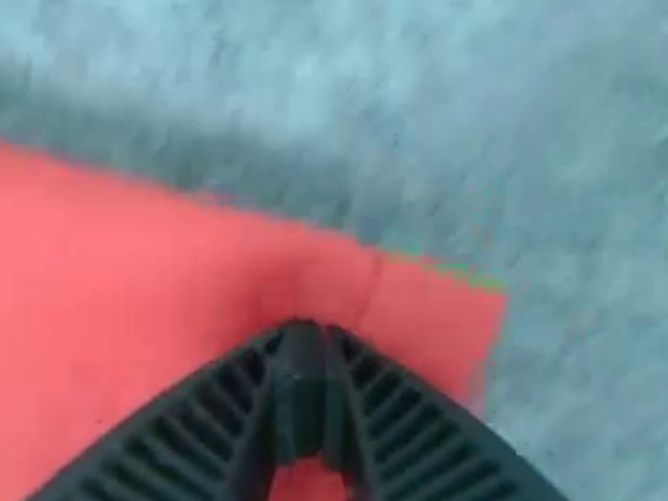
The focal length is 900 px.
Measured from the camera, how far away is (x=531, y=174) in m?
0.15

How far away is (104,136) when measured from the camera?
0.14m

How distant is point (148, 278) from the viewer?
0.453ft

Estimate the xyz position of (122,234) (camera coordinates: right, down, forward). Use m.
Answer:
(-0.032, -0.002, 0.137)

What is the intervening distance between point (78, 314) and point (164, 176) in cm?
2.5

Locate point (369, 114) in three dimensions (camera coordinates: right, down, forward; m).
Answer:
(0.006, -0.022, 0.148)

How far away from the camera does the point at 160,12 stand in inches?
5.52

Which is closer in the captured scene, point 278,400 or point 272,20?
point 278,400

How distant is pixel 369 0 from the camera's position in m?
0.14

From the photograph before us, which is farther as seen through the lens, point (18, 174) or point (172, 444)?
point (18, 174)

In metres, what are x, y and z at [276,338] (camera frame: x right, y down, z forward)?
(-0.008, 0.013, 0.130)

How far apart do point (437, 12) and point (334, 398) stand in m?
0.07

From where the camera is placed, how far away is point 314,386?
123mm

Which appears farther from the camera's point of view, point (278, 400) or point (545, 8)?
point (545, 8)

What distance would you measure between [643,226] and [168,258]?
8.3 centimetres

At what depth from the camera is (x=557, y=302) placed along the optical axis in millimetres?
158

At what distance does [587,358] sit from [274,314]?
0.192 ft

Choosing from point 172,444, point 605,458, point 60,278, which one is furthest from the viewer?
point 605,458

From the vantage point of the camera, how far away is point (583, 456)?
162 millimetres

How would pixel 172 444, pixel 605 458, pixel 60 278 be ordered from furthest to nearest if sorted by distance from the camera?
pixel 605 458
pixel 60 278
pixel 172 444

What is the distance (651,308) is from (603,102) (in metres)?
0.04

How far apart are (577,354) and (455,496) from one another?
0.221ft

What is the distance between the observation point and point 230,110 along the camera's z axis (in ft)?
0.47
